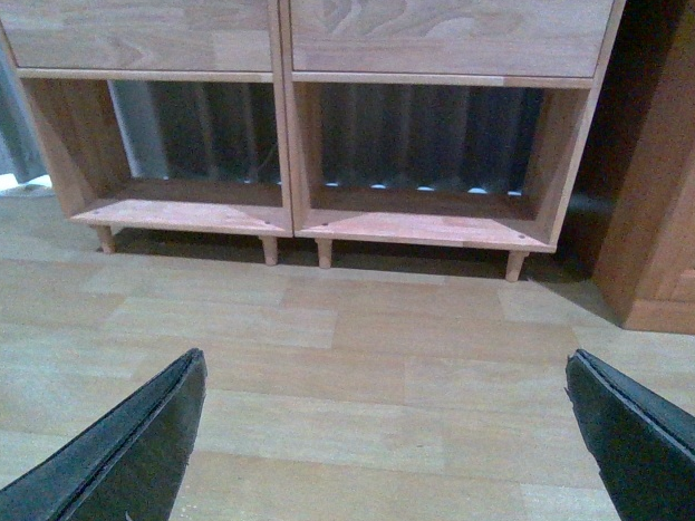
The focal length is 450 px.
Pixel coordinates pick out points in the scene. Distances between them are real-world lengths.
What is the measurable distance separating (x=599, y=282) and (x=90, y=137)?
1293 mm

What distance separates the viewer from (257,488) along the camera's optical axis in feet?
2.086

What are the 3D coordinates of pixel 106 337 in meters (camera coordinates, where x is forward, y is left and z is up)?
(0.896, 0.491, -0.157)

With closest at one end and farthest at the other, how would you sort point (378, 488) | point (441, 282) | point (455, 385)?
point (378, 488)
point (455, 385)
point (441, 282)

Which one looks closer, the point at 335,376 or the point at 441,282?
the point at 335,376

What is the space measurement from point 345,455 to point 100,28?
90.4 cm

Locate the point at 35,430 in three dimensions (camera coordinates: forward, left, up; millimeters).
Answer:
(719, 514, -279)

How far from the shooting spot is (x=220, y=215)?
1.142m

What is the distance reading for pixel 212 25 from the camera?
0.829 metres

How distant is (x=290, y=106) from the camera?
89.5 cm

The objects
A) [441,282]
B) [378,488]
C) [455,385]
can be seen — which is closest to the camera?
[378,488]

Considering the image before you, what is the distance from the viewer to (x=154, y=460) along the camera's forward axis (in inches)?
3.06

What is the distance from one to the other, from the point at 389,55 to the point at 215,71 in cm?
34.1

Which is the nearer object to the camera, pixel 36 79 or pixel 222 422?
pixel 222 422

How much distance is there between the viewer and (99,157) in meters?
1.171

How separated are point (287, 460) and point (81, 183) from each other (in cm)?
89.4

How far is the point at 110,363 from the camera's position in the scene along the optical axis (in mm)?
837

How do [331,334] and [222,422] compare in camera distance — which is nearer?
[222,422]

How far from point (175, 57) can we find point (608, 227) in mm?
971

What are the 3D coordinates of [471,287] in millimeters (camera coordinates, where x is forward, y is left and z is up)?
(1042, -290, -63)

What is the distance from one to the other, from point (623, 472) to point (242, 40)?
91.7 centimetres

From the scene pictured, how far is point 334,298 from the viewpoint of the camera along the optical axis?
1.006 metres

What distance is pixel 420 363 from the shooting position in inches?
33.06
